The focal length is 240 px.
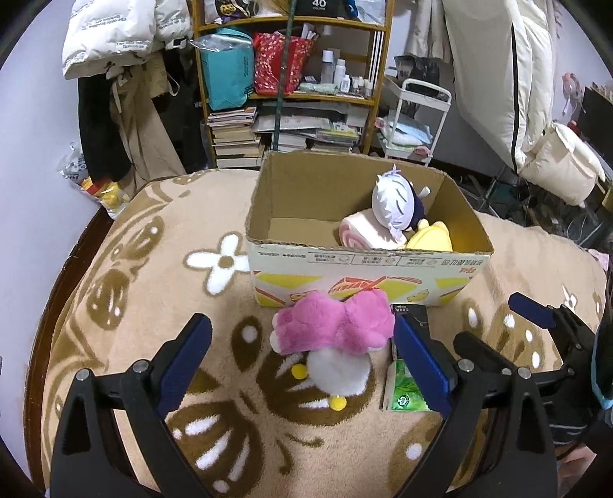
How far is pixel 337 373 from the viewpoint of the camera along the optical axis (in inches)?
7.43

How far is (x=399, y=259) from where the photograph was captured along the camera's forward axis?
0.185 meters

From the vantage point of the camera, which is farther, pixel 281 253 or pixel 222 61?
pixel 222 61

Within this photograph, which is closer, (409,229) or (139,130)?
(409,229)

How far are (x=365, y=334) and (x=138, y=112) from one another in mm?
1016

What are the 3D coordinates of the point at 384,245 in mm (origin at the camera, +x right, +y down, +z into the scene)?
(92, -5, 256)

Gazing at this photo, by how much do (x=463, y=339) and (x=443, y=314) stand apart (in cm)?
16.2

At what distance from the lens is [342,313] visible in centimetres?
20.3

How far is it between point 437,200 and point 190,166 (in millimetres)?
1096

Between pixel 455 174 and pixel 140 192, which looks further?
pixel 455 174

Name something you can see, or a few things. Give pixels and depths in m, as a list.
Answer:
- patterned blanket (133, 299): 0.252 m
- pink plush (333, 326): 0.195 m
- cardboard box (368, 264): 0.191 m

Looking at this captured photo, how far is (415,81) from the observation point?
1.810 ft

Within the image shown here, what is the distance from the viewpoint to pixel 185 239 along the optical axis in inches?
12.36

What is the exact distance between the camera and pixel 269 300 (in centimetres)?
24.4

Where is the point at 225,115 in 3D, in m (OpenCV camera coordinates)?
(-0.306, -0.527, 0.782)

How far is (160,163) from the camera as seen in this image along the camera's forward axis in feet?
2.761

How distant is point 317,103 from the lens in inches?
33.11

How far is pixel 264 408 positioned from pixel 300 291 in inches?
4.98
